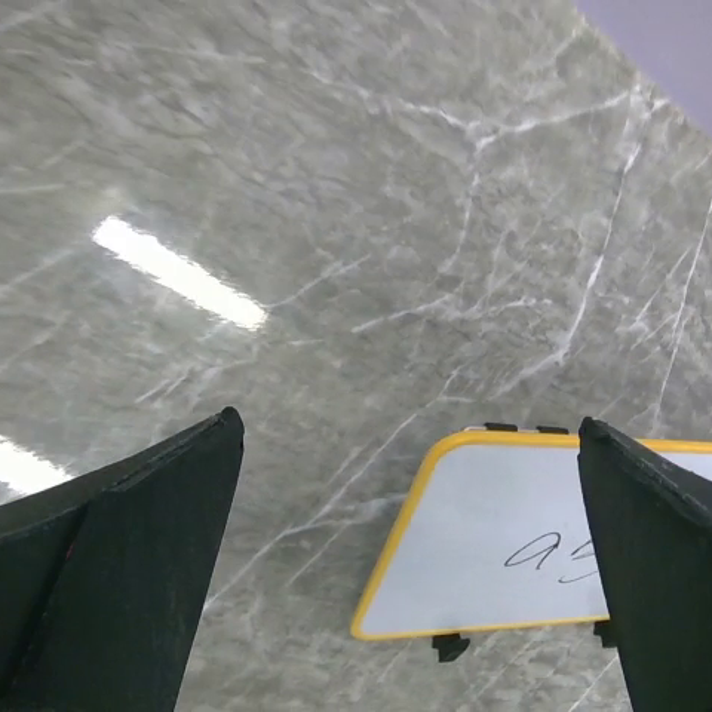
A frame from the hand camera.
* **the whiteboard located at (488,549) distance (gripper tips):** 9 inches
